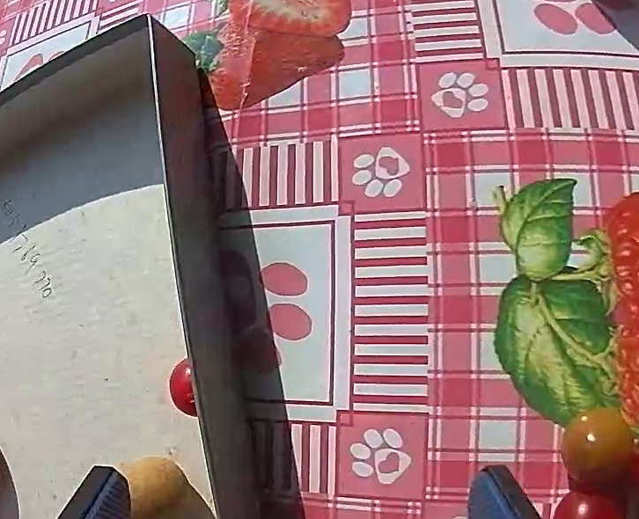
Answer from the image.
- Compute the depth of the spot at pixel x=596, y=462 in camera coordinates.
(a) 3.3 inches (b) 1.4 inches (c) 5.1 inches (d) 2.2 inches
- c
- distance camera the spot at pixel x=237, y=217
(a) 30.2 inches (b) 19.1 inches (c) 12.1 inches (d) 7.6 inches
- d
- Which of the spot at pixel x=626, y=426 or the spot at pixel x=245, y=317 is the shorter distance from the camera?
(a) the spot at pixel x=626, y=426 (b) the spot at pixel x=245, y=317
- a
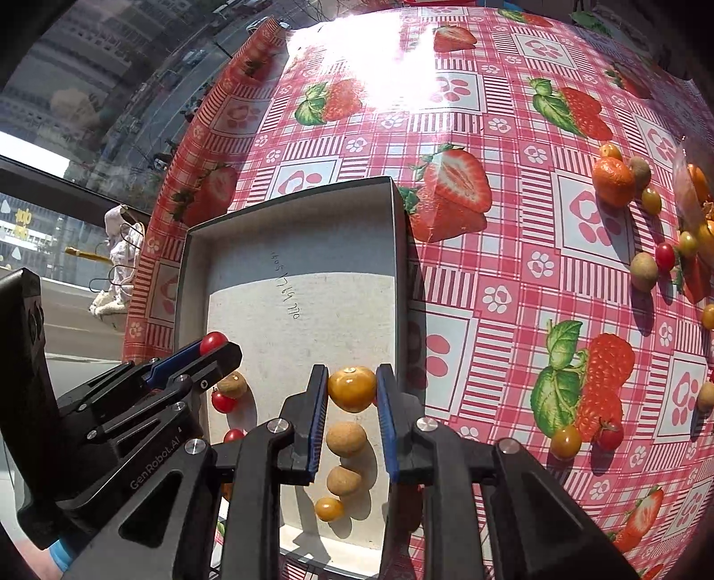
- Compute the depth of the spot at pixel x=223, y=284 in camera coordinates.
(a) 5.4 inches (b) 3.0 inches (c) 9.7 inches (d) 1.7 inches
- c
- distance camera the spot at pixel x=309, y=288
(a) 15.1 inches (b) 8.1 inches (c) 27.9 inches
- b
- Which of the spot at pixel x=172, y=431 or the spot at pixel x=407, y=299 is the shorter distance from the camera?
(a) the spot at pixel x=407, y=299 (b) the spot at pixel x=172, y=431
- b
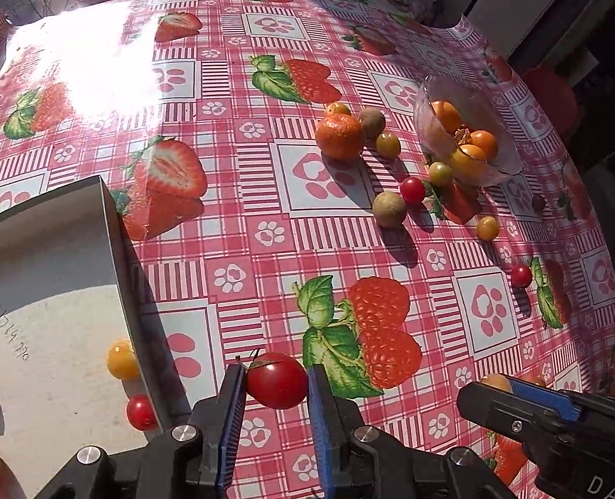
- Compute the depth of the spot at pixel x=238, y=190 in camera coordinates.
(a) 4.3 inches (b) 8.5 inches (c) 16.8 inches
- b
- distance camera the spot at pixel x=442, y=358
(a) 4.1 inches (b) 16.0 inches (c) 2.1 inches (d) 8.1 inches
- d
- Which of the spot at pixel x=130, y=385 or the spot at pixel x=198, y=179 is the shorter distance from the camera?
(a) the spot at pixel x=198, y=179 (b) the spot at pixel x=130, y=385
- b
